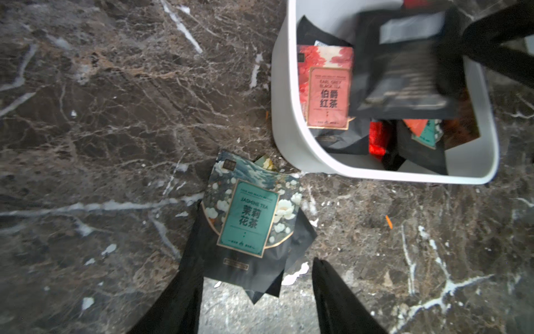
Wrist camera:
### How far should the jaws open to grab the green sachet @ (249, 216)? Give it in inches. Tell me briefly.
Roughly 3.0 in.

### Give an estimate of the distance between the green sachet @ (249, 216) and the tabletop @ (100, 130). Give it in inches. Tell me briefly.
Just about 4.9 in.

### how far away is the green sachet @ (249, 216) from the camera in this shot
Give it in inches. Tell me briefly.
Around 5.7 in.

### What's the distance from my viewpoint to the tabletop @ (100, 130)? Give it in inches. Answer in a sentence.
The camera is 5.4 in from the tabletop @ (100, 130).

